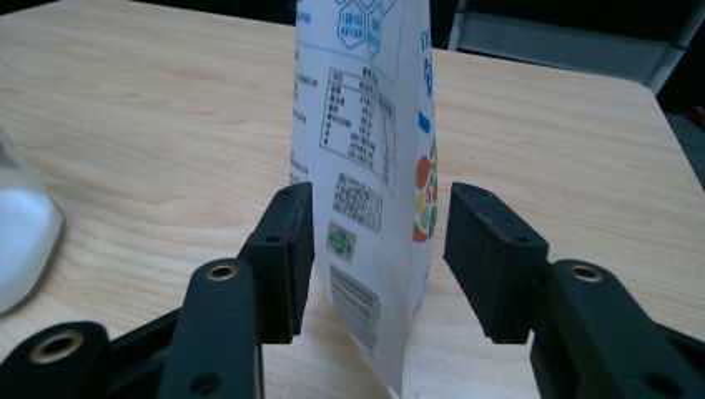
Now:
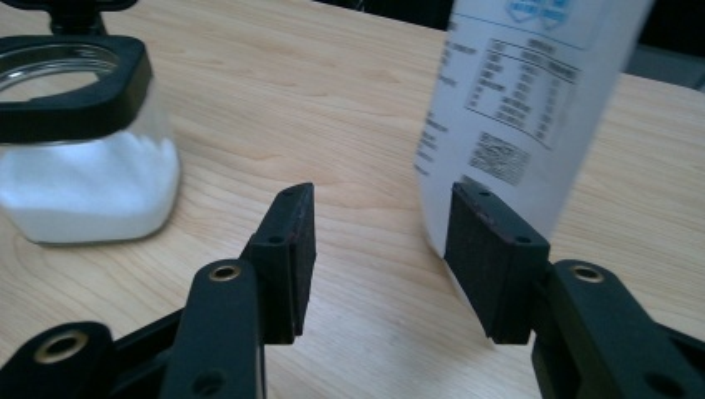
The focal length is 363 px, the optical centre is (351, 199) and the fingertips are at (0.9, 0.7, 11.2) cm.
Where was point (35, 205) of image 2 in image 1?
out of view
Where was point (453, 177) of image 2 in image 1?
[323, 222]
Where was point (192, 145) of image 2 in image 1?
[85, 193]
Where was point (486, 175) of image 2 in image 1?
[350, 221]
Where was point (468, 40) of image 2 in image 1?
[310, 70]
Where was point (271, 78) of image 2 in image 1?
[189, 108]
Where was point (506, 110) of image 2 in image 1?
[356, 148]
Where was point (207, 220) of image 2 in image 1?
[86, 282]
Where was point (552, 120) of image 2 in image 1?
[390, 161]
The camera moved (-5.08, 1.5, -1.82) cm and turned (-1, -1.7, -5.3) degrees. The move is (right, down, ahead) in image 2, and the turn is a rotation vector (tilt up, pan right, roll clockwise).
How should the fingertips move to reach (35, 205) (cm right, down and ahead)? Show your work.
Match in image 1: out of view, so can't triangulate
Depth ≈ 16.4 cm
Right of the camera ≈ -14.5 cm
Down from the camera ≈ 0.3 cm
Offset = (right, down, depth) - fingertips = (-14.5, 0.3, 16.4) - (0.9, 0.7, 11.2) = (-15.4, -0.4, 5.2) cm
Between the fingers? no
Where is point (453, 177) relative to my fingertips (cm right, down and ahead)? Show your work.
Match in image 1: (323, 222)
Lens distortion: small
Without the rotation = (323, 222) rotated by (1, 1.7, 5.3) degrees = (332, 213)
Shift in x = 332 - 453 = -121 px
Pixels from centre = 332 - 351 = -19 px
Depth = (focal length * move right - pixels from centre * move ahead) / shift = (363 * (-5.08) - (-19) * (-1.82)) / (-121) = (-1844.04 - 34.58) / (-121) = -1878.62 / (-121) = 15.5 cm
Right of the camera = (x - centre x) * depth / focal length = (453 - 351) * 15.5 / 363 = 4.4 cm
Down from the camera = (y - centre y) * depth / focal length = (177 - 199) * 15.5 / 363 = -0.9 cm
Offset = (right, down, depth) - fingertips = (4.4, -0.9, 15.5) - (0.9, 0.7, 11.2) = (3.5, -1.6, 4.3) cm
Between the fingers? no
